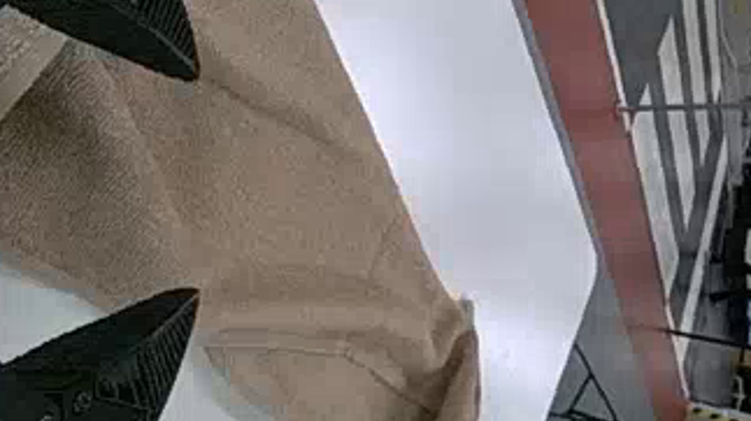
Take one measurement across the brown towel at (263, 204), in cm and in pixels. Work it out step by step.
Physical span ≈ 20.7 cm
Opposite edges: (83, 292), (378, 149)
Apparent span = √((378 − 83)² + (292 − 149)²) = 328 px
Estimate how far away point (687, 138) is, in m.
5.05
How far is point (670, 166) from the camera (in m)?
4.62
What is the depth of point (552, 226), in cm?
65.6
